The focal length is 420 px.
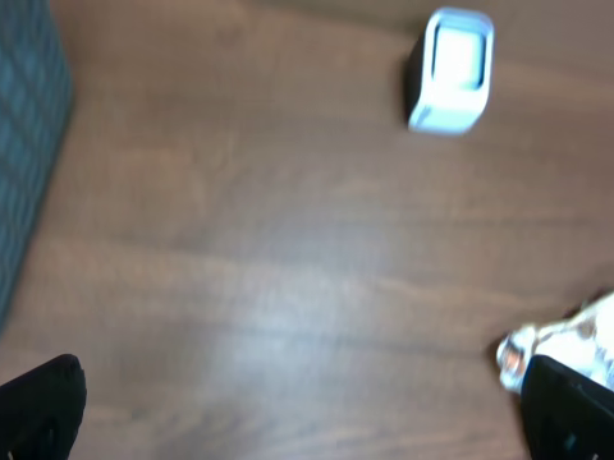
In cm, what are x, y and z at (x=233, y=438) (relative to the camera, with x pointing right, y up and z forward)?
(-7.4, -20.9, 41.1)

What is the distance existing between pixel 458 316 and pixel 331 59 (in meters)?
0.376

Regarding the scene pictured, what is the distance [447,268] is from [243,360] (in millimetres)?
265

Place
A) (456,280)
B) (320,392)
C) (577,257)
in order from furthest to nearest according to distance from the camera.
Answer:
1. (577,257)
2. (456,280)
3. (320,392)

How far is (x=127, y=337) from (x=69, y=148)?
0.226 meters

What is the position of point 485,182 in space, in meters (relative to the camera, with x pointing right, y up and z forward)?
(0.238, 0.064, 0.561)

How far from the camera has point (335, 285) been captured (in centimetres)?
47.8

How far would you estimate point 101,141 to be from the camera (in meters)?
0.476

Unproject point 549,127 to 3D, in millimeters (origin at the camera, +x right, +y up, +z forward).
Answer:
(354, 150, 612)

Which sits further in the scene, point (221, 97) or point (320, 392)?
point (221, 97)

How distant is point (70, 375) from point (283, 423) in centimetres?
37.5

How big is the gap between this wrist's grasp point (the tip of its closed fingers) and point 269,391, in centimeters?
36.3

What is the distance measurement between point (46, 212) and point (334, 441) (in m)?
0.391

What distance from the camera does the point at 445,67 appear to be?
0.514 metres

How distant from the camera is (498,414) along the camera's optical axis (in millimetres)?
469

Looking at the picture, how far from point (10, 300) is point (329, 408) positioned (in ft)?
1.120

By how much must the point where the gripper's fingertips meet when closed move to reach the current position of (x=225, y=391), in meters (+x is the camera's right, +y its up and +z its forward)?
(-0.080, -0.132, 0.327)

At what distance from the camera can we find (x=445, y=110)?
52.7 cm

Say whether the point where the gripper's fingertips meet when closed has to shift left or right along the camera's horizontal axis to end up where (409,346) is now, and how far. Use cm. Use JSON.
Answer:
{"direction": "right", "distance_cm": 12.0}

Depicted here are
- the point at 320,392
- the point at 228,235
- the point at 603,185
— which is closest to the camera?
the point at 320,392

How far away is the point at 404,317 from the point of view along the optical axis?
482 mm

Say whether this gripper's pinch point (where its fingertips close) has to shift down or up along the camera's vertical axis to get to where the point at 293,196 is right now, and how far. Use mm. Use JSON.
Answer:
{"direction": "up", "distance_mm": 75}

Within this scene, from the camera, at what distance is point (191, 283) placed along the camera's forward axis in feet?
1.468

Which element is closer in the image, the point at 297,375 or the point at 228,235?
the point at 297,375

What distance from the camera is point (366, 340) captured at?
466 millimetres

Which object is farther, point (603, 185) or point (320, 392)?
point (603, 185)

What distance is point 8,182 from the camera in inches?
13.43
